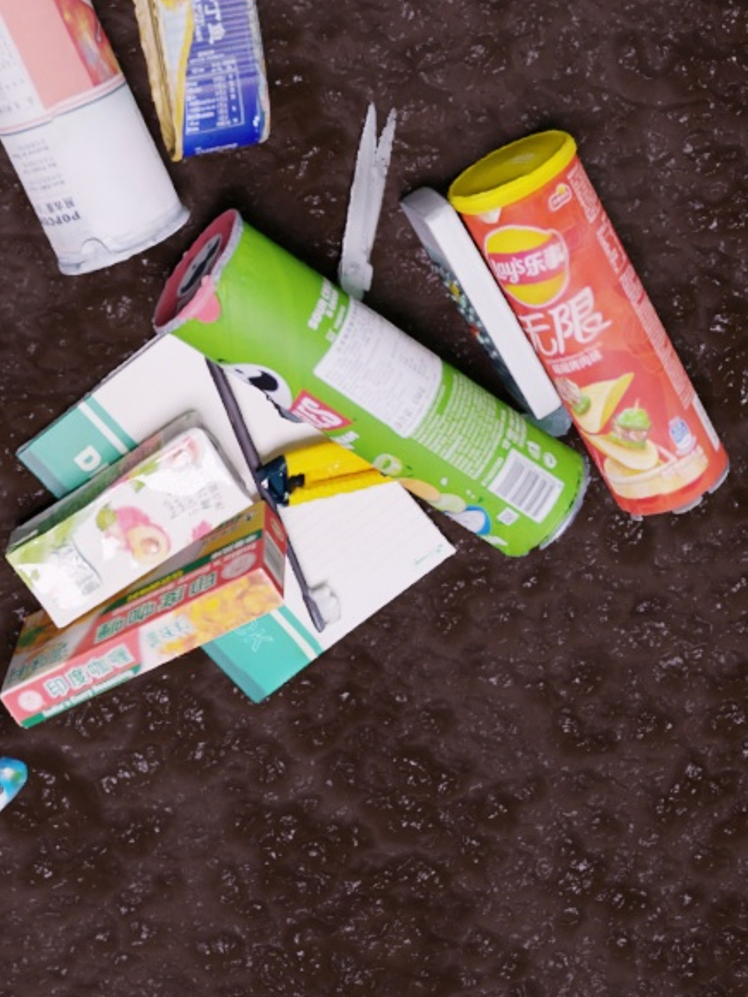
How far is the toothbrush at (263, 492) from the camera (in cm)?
86.3
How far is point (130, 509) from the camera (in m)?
0.812
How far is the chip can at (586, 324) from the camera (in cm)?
85.8
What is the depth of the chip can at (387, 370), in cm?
81.4
